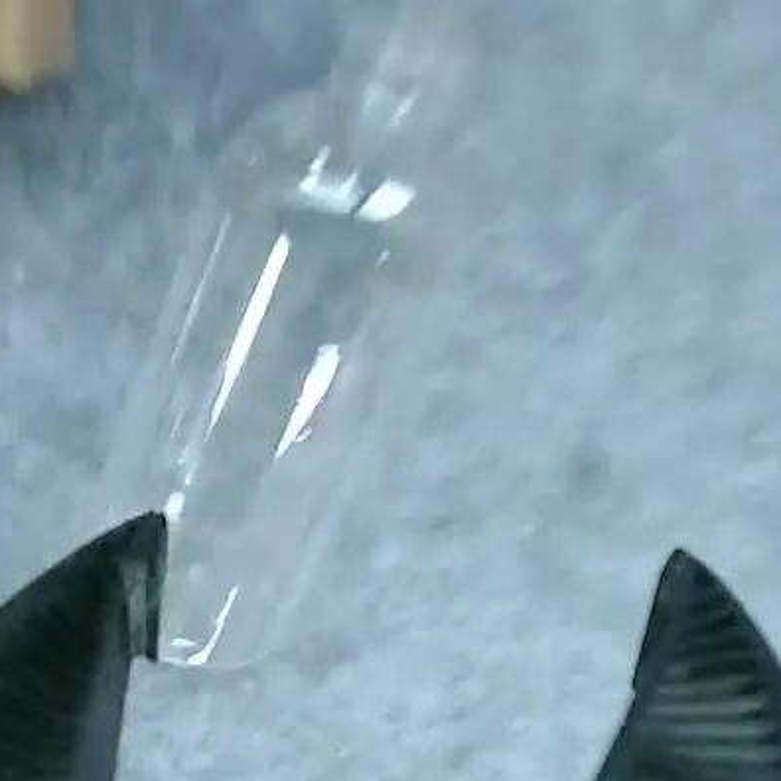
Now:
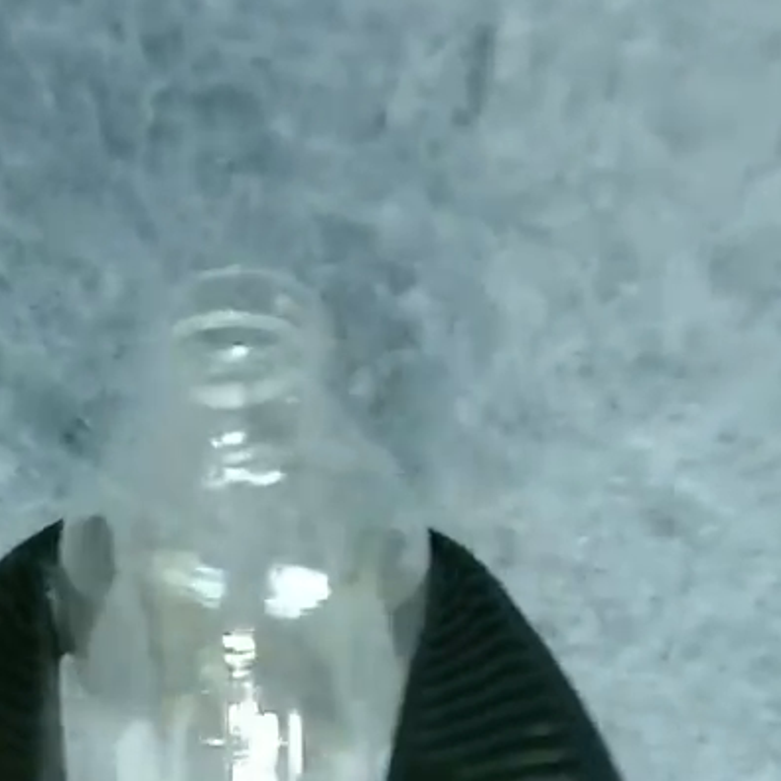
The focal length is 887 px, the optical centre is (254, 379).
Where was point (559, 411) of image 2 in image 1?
[768, 232]
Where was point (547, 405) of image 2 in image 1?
[760, 228]
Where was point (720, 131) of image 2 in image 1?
out of view
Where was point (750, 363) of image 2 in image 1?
out of view
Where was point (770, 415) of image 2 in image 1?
out of view
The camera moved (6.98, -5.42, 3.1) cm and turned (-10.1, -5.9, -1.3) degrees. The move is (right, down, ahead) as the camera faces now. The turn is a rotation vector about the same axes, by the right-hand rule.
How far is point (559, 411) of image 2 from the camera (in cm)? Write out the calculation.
Same point in image 1: (768, 232)
Lens distortion: small
With the camera's turn undone = (768, 232) rotated by (10.1, 5.9, 1.3) degrees = (933, 62)
Shift in x = 933 − 559 = 374 px
Pixels from centre = 933 − 254 = 679 px
Depth = (focal length × move right − pixels from centre × move ahead) / shift = (887 × 6.98 − 679 × 3.1) / 374 = (6191.26 − 2104.9) / 374 = 4086.36 / 374 = 10.9 cm
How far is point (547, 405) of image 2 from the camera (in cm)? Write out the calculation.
Same point in image 1: (760, 228)
Lens distortion: small
With the camera's turn undone = (760, 228) rotated by (10.1, 5.9, 1.3) degrees = (924, 57)
Shift in x = 924 − 547 = 377 px
Pixels from centre = 924 − 254 = 670 px
Depth = (focal length × move right − pixels from centre × move ahead) / shift = (887 × 6.98 − 670 × 3.1) / 377 = (6191.26 − 2077) / 377 = 4114.26 / 377 = 10.9 cm
